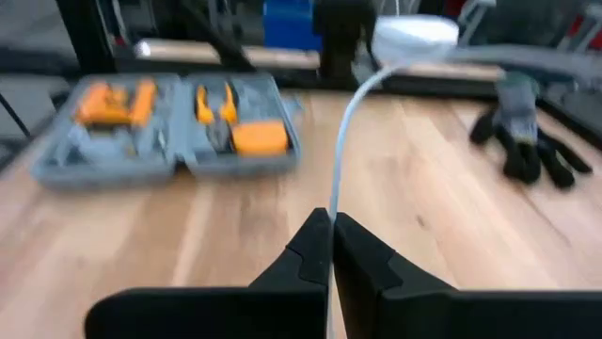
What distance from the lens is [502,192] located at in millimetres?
335

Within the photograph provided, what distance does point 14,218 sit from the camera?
24.8cm

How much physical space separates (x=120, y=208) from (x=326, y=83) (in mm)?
334

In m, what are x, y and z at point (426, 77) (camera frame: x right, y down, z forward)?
(0.221, -0.166, 0.540)

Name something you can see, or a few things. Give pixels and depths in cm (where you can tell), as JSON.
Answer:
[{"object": "cord", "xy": [340, 141]}, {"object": "glove", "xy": [522, 132], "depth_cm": 41.3}, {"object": "case", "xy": [169, 127], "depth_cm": 33.3}]

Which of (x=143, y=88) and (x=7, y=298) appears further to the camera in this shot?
(x=143, y=88)

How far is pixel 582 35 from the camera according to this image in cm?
173.3

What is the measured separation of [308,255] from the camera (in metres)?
0.071

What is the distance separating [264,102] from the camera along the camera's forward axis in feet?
1.357

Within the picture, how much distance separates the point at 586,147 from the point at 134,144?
0.589 m

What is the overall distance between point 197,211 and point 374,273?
236 millimetres

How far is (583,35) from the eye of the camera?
67.90 inches

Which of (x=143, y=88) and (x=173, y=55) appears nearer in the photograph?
(x=143, y=88)

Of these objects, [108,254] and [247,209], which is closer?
[108,254]

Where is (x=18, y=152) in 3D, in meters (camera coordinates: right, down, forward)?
(-0.293, -0.020, 0.311)

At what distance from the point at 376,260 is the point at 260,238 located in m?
0.198

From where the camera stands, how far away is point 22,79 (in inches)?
17.17

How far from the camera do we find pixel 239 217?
271mm
